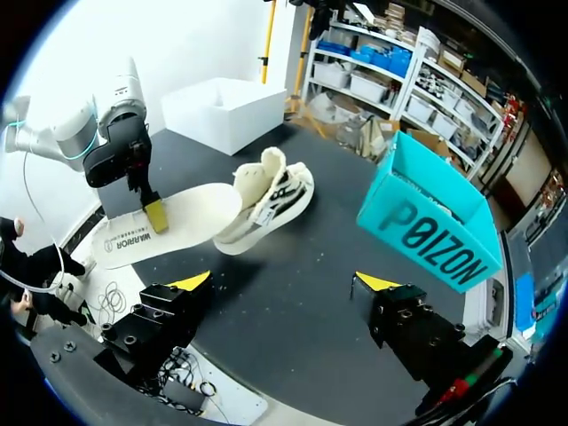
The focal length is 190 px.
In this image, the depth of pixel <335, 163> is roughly 0.54 meters.
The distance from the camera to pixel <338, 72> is 1.63 meters.
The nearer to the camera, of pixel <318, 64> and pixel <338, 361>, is pixel <338, 361>.
